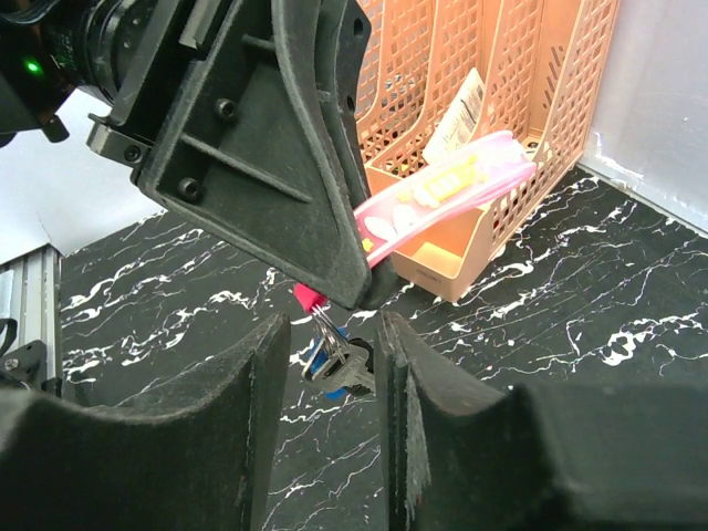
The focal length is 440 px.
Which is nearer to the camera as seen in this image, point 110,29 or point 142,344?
point 110,29

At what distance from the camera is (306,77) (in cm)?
13.5

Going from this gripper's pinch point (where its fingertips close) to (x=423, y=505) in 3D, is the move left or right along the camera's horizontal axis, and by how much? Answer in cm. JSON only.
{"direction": "right", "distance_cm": 2.0}

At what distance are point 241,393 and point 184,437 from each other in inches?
1.18

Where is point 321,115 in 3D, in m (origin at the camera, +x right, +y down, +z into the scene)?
(-0.011, -0.049, 0.137)

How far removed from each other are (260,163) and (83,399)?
47.5 centimetres

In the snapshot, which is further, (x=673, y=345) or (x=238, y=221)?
(x=673, y=345)

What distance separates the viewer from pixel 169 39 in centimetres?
13.8

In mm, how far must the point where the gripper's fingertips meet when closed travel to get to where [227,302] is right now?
422

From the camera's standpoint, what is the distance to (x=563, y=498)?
3.3cm

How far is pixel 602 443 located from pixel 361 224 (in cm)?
10.6

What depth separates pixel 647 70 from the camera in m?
0.480

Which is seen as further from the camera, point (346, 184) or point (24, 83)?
point (24, 83)

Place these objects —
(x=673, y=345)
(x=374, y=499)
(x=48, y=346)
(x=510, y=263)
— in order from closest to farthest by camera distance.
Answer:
1. (x=374, y=499)
2. (x=673, y=345)
3. (x=510, y=263)
4. (x=48, y=346)

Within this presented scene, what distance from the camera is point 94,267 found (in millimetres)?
641

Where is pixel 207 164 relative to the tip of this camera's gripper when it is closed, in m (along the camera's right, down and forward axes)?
(-0.043, -0.053, 0.000)

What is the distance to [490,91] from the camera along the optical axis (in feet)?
1.653

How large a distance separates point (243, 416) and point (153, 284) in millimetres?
566

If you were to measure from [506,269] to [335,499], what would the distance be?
0.983 feet

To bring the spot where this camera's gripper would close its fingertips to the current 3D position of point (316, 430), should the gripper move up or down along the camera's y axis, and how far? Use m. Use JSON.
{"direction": "down", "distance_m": 0.135}

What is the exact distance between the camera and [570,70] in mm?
446

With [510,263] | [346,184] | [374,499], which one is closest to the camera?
[346,184]

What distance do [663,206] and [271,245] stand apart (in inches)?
21.60

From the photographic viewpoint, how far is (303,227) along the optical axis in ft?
0.444

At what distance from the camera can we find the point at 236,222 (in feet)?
0.478

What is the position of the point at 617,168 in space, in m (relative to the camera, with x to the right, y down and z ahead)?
(0.342, -0.131, 0.561)

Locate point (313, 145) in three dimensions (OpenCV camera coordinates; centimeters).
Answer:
(-1.3, -3.8, 13.4)
